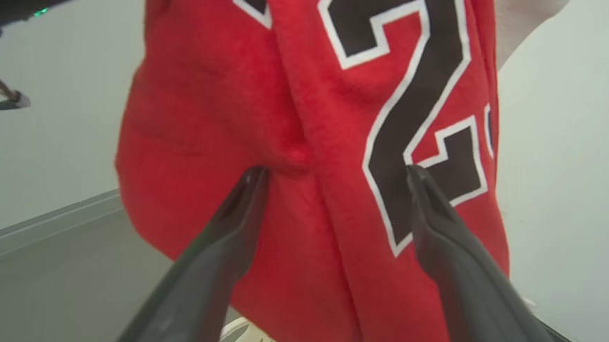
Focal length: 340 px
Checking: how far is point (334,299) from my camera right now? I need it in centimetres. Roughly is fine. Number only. 13
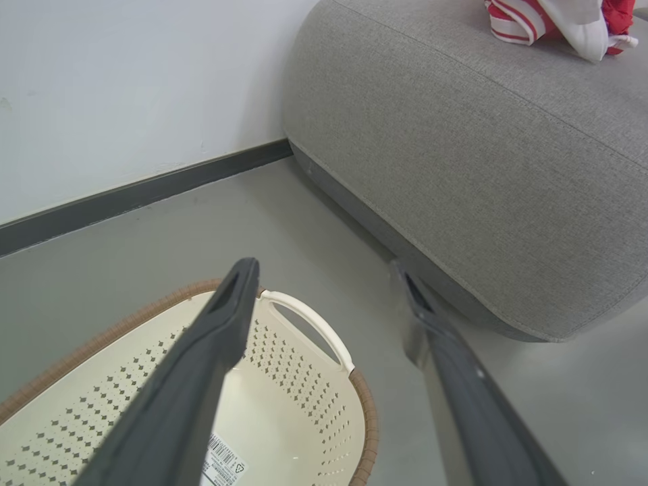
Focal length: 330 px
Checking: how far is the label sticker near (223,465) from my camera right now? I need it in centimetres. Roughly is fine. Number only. 35
